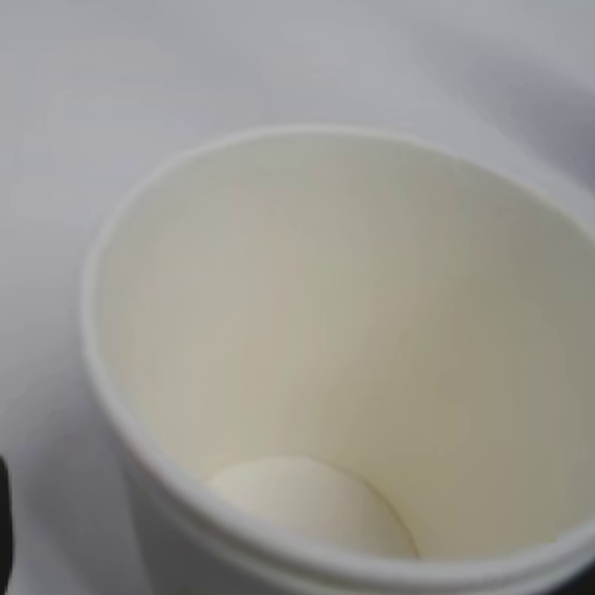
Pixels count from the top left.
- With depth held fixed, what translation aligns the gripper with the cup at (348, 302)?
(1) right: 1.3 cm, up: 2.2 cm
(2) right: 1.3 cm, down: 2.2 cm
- (1)
